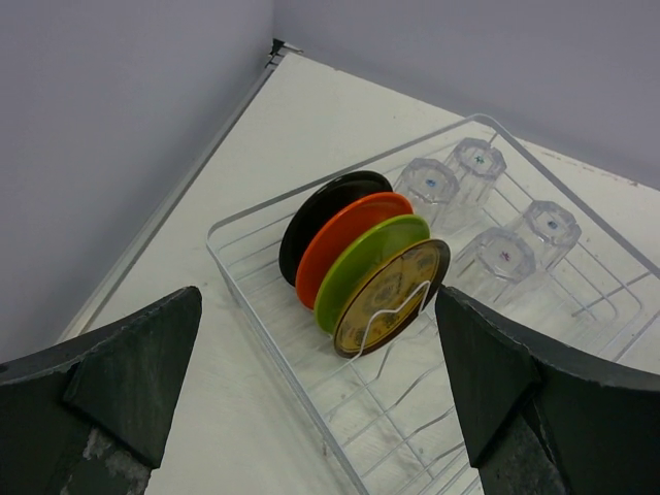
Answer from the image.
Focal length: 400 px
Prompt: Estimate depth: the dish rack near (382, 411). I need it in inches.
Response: 16.2

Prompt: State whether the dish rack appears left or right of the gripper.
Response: right

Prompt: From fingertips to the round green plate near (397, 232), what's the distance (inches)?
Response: 9.6

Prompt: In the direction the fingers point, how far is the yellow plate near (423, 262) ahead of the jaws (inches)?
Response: 6.6

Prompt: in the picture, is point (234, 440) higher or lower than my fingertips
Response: lower

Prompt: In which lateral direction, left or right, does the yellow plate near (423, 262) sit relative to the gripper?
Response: right

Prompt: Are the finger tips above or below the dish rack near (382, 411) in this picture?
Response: above

